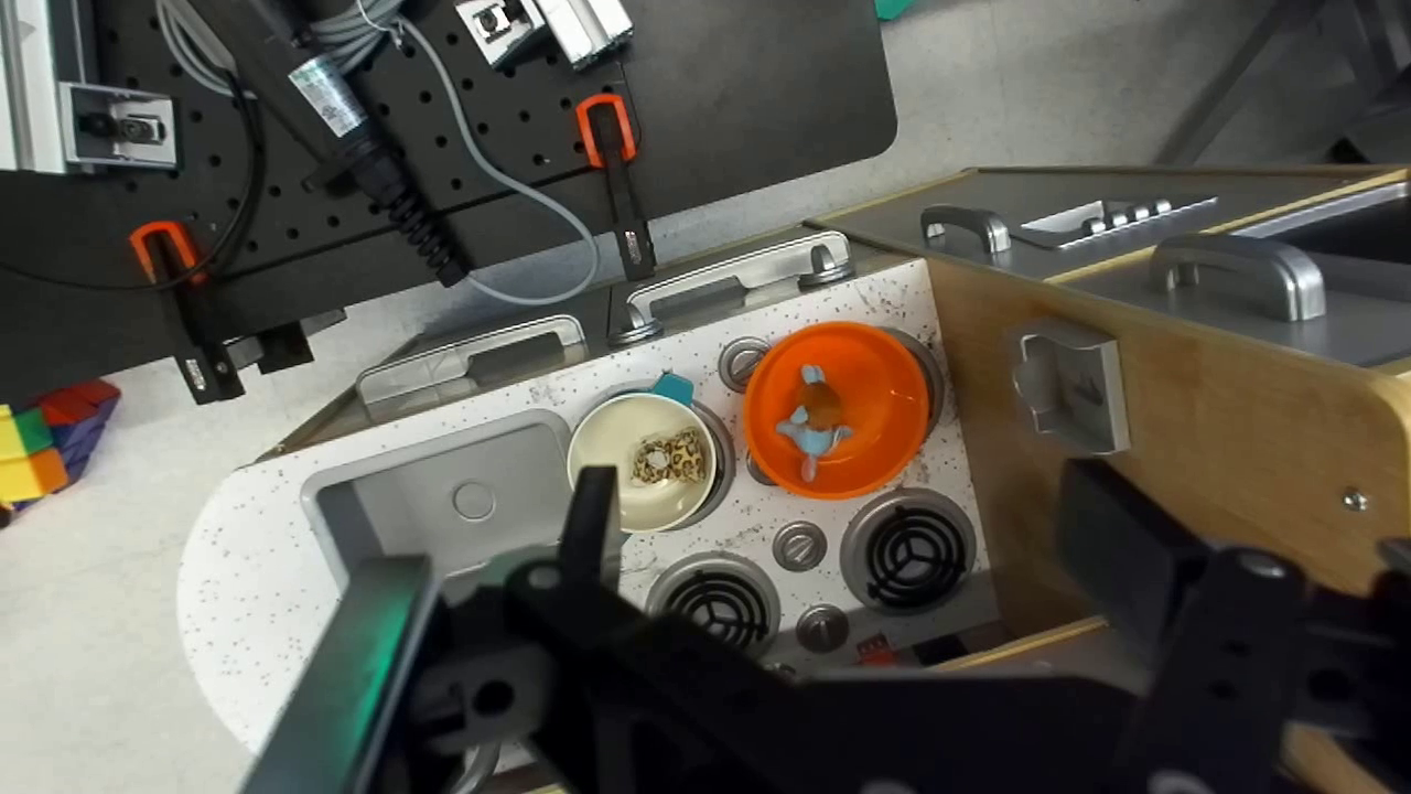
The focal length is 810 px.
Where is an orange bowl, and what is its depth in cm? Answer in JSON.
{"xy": [882, 430], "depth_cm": 69.6}
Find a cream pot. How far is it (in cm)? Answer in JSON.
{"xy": [606, 441], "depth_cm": 72.5}
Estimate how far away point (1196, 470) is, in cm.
41.9
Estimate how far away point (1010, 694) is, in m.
0.09
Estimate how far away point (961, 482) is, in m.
0.77
